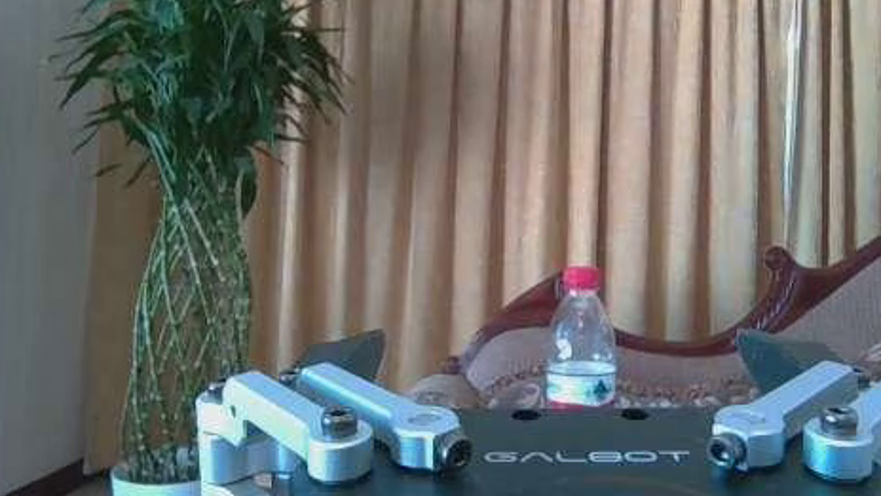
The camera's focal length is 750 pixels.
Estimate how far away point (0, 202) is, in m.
2.364
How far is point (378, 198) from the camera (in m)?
2.709
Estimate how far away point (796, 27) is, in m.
2.563
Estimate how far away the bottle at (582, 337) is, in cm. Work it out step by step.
True span ≈ 5.5 cm
Edge pixels: (553, 337), (614, 337)
Span in pixels = 614 − 553 = 61 px
Distance from the camera = focal length × true span ÷ span in pixels = 750 × 5.5 ÷ 61 = 67.6 cm
